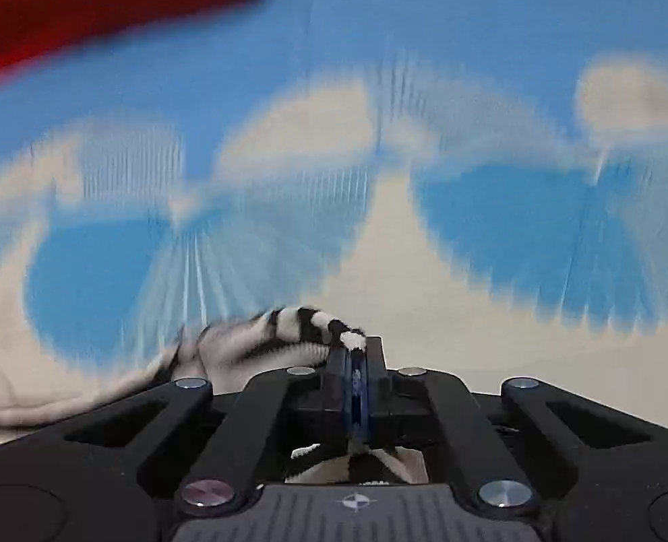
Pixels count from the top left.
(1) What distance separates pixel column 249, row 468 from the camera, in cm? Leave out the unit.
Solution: 6.5
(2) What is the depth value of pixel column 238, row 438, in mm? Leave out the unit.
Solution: 73
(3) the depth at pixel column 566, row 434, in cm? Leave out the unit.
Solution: 7.0
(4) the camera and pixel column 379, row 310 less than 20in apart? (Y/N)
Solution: Y
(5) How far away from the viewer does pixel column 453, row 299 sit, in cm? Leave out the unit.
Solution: 27.1
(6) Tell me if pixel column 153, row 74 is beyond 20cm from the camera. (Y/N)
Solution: Y
